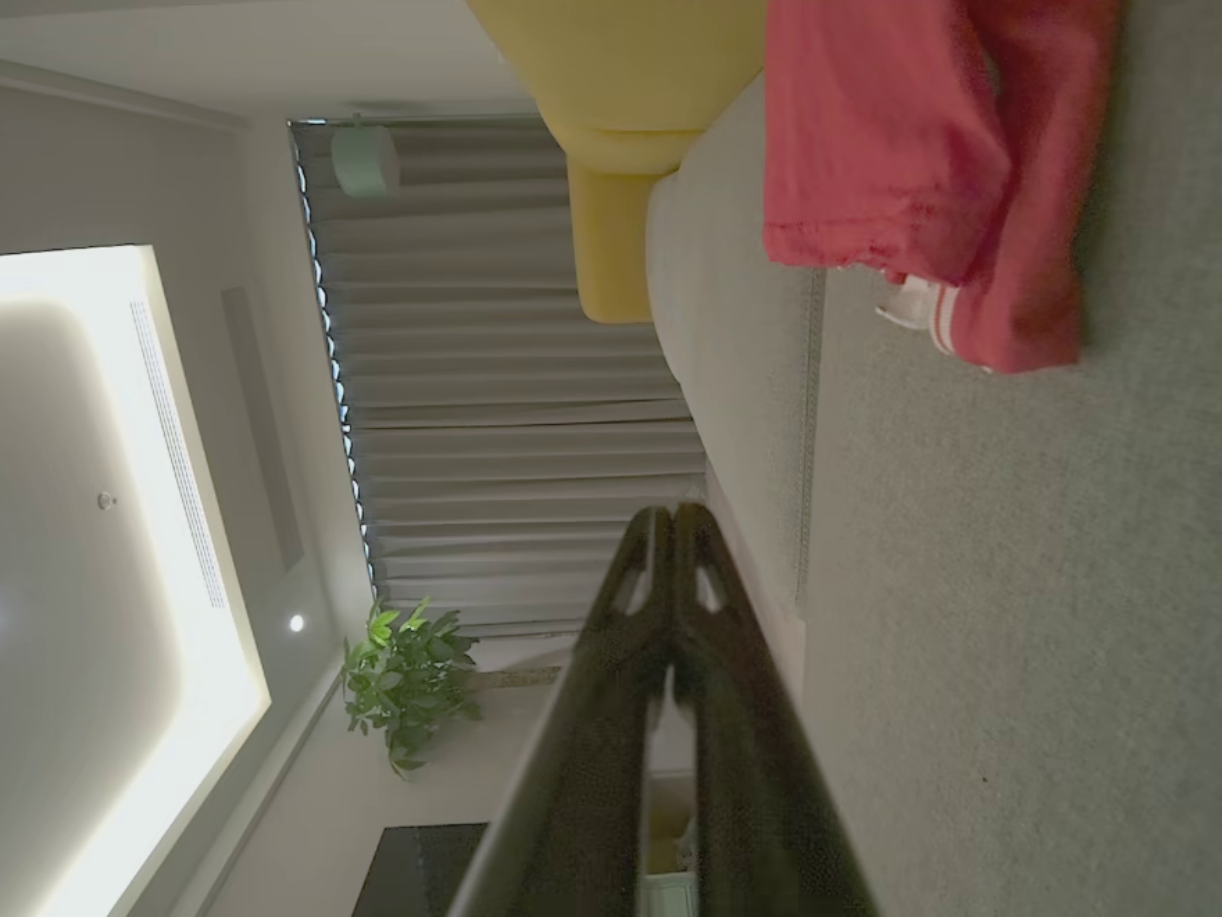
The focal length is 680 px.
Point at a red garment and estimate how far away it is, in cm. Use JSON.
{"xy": [926, 175], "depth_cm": 17.5}
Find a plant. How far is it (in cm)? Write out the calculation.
Position in the image: (408, 664)
Edges: (407, 617), (415, 767)
Span in the image = √((415 - 407)² + (767 - 617)²) = 150 px
Physical span ≈ 73.7 cm
Depth = focal length · physical span / span in the image = 680 · 73.7 / 150 = 334.1 cm
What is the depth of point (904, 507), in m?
0.256
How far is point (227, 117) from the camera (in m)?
3.111
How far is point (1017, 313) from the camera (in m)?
0.155
